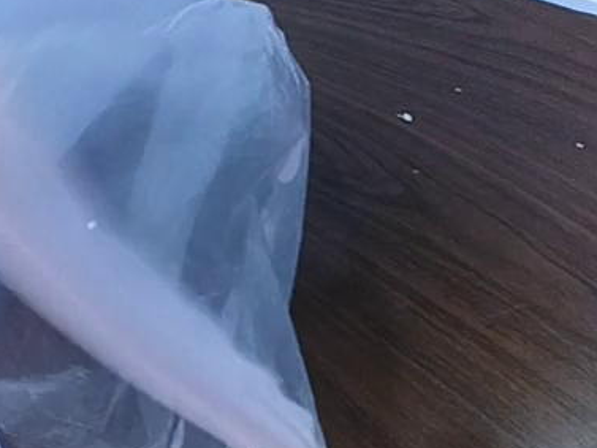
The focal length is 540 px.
<question>Depth of the spot at (379, 385) from the viewer?</question>
<answer>32.1 cm.</answer>
<question>I need to know which of the spot at (436, 198) and the spot at (393, 432) is farther from the camera.</question>
<answer>The spot at (436, 198).</answer>
<question>Where along the depth axis is the spot at (437, 171), counting from the camera?</question>
<answer>38.0 cm.</answer>
<question>Determine the distance from the spot at (437, 171) to the spot at (422, 444).</question>
<answer>19.2 cm.</answer>
<question>Estimate the true distance between the spot at (580, 402) and the spot at (393, 432).</question>
<answer>11.2 cm.</answer>
